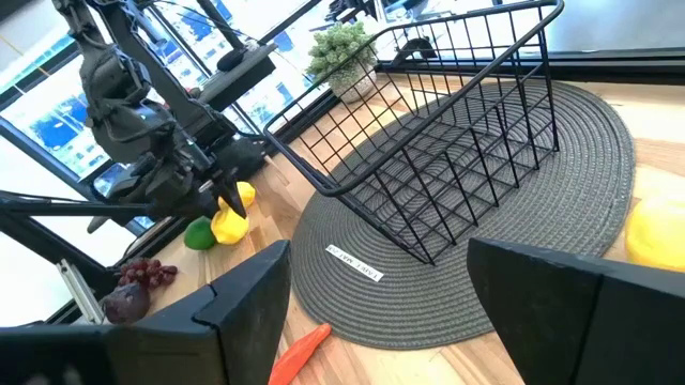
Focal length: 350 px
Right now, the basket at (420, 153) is 344 mm from the gripper tips.
